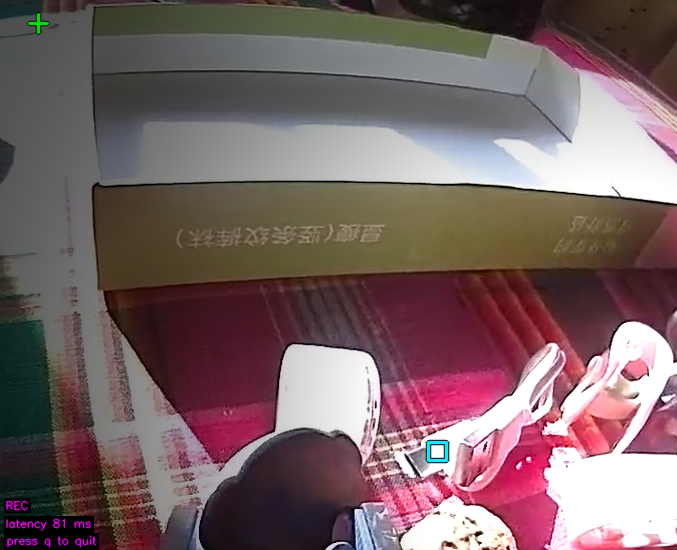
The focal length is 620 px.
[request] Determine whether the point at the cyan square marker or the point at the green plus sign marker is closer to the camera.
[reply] The point at the cyan square marker
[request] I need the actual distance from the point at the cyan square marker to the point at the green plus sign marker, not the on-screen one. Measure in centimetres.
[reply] Around 30.6 centimetres
